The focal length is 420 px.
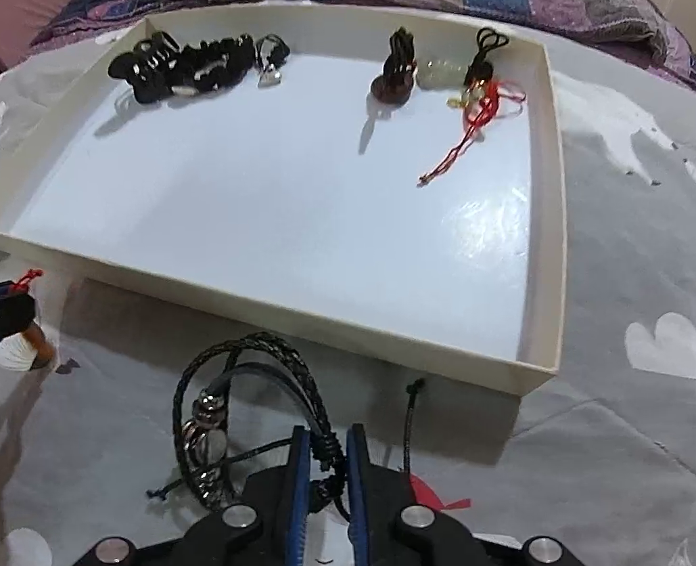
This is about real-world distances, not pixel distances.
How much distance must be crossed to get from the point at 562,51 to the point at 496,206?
21.4 cm

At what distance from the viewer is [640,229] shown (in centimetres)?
19.8

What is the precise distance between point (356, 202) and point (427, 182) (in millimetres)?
40

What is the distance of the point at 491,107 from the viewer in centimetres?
23.2

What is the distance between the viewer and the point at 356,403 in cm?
16.0

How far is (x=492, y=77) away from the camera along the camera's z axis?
24.7cm

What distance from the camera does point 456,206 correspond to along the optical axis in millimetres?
205

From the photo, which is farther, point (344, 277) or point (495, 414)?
point (344, 277)

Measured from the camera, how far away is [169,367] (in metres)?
0.169

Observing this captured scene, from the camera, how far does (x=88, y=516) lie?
136 mm

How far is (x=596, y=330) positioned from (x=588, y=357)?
15 millimetres

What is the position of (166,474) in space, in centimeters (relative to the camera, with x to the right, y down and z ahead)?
(-7.5, 7.8, 14.7)

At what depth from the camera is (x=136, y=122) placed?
10.00 inches

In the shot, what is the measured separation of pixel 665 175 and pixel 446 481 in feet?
0.813

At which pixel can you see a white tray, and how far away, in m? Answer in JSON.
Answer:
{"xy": [256, 306], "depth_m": 0.150}

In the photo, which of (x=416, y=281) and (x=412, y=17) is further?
(x=412, y=17)

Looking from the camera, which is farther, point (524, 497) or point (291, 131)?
point (291, 131)

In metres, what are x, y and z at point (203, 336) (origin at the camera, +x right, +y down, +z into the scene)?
(-0.064, 0.023, 0.176)

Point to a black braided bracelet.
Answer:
(249, 405)
